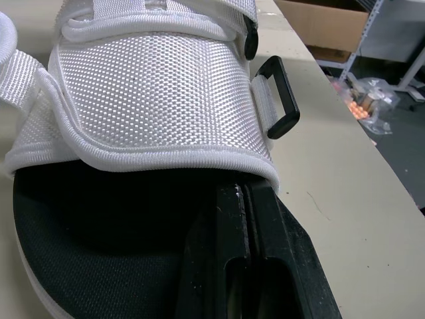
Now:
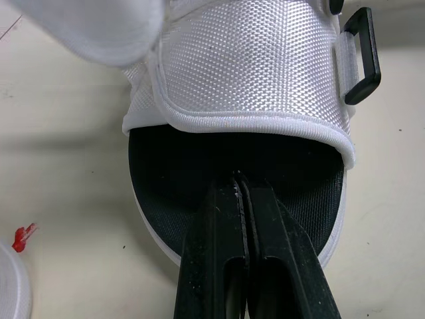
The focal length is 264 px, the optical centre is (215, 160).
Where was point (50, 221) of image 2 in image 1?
out of view
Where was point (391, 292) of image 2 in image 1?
out of view
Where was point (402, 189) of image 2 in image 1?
hidden
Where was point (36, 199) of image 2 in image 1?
out of view
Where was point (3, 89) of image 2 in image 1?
out of view
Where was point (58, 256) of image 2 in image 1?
out of view
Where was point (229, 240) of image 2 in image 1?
on the gripper
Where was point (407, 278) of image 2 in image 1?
out of view
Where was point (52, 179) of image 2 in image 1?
out of view
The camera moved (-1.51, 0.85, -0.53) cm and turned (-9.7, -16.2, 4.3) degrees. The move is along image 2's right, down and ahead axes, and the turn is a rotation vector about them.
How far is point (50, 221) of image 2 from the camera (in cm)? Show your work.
Match in image 1: out of view, so can't triangulate
Depth ~ 11.5 cm
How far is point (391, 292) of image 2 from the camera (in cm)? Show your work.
Match in image 1: out of view, so can't triangulate
Depth ~ 8.9 cm
